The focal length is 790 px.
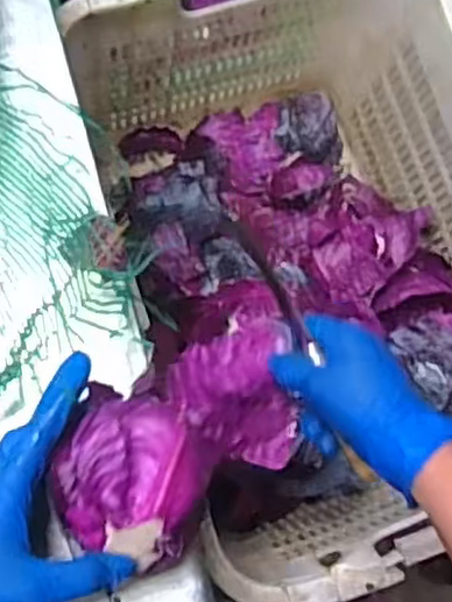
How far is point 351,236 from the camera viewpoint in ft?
3.101

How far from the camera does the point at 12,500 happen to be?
1.343 ft

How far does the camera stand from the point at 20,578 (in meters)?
0.396

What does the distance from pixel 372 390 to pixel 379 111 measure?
59.4cm

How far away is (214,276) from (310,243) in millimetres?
126

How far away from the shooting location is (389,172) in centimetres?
101.7

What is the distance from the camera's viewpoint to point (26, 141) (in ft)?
1.654

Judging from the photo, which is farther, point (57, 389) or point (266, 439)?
point (266, 439)

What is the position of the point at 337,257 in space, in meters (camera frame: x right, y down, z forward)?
(0.129, -0.050, 0.936)

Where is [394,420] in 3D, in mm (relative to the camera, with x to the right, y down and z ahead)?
(99, 71, 476)

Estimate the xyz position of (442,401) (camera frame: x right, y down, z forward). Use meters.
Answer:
(0.227, 0.106, 0.850)

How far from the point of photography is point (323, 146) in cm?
107.2

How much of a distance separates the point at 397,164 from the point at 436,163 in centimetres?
8.3

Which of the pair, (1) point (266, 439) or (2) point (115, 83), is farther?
(2) point (115, 83)

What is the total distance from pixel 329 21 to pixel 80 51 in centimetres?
35.3

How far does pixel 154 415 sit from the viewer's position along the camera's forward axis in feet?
1.468

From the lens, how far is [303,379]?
20.09 inches

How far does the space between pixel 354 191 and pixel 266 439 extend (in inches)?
21.96

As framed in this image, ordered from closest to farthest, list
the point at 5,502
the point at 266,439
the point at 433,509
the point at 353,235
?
the point at 5,502 → the point at 433,509 → the point at 266,439 → the point at 353,235

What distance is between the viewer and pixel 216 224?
0.917m

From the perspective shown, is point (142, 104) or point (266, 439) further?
point (142, 104)

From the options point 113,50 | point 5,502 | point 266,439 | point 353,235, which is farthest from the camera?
point 353,235

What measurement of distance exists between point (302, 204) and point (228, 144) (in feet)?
0.415
